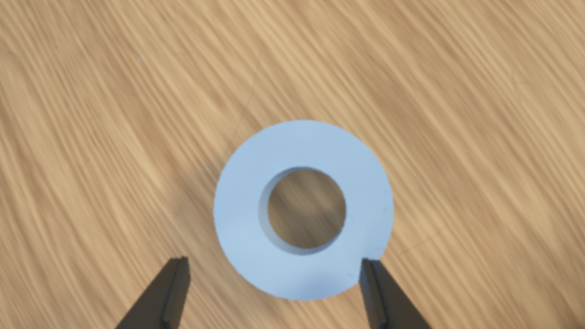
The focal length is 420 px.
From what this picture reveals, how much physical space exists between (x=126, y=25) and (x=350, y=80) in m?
0.11

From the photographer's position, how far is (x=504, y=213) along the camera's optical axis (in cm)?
15.8

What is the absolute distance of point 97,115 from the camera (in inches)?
7.21

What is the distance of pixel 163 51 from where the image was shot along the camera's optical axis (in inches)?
7.12

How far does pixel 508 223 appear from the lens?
15.7 centimetres

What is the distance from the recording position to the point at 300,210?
0.553 feet

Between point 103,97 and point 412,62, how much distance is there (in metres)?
0.14

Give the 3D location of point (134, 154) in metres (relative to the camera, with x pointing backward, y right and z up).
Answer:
(-0.179, -0.070, 0.005)

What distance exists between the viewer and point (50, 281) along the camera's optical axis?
181mm

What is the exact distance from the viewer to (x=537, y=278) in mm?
154

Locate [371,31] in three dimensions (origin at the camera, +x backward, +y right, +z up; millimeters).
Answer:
(-170, 33, 56)

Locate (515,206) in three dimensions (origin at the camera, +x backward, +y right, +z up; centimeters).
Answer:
(-15.8, 9.2, -1.6)

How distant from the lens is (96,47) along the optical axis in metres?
0.19

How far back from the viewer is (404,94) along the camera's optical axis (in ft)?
0.55
